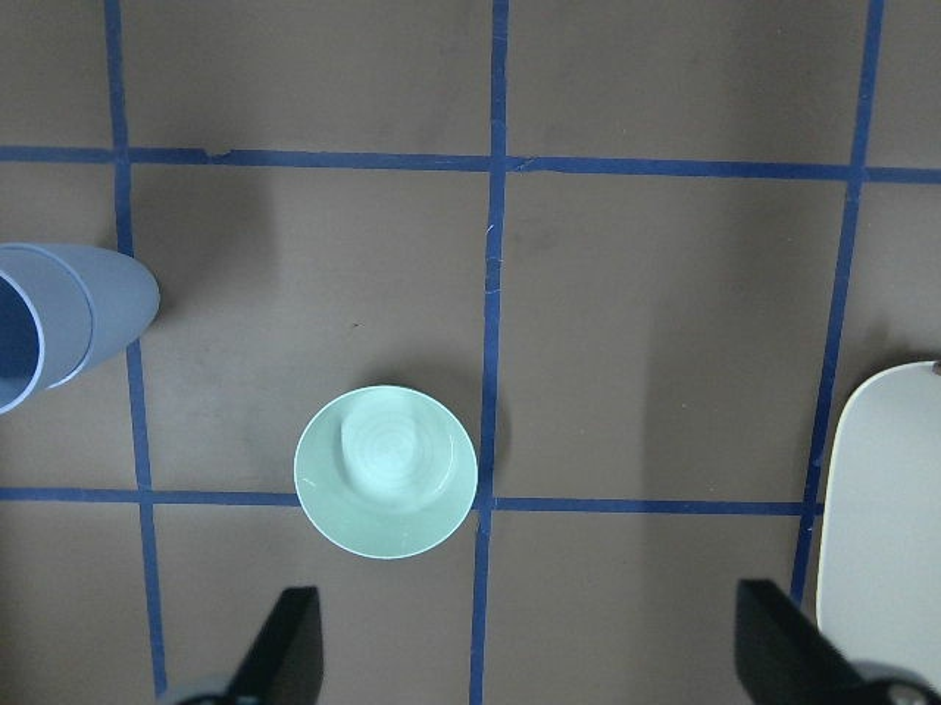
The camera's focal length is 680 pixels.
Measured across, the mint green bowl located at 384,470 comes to 12.0 centimetres.
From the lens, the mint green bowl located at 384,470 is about 48.5 centimetres away.
